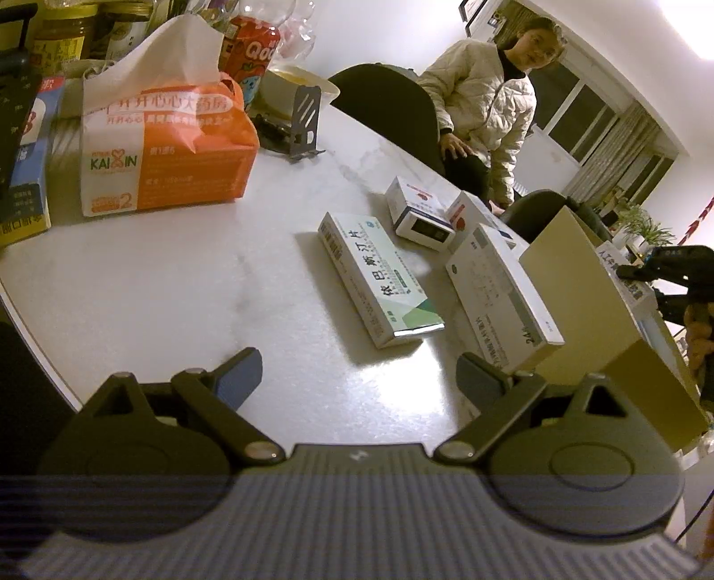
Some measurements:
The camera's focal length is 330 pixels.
Question: How far off is the white table near (156,290) from whoever took this picture (meters)?
Answer: About 0.163 meters

Question: Tell me the distance from the camera to pixel (147,318). Answer in meters.
Answer: About 0.149 meters

Question: What depth does the camera see the metal stand near (306,120) at (meters)?
Answer: About 0.343 meters

Question: Check whether the distance from the camera to the green-and-white medicine box near (379,277) is below 0.1 meters. Return a boolean.
Answer: False

Question: How much farther away does the red drink bottle near (248,53) sit than the orange tissue pack near (164,147) (meters)?
Answer: About 0.091 meters

Question: What's farther from the viewpoint: the long white box near (504,294) or pixel (620,232)?
Answer: Pixel (620,232)

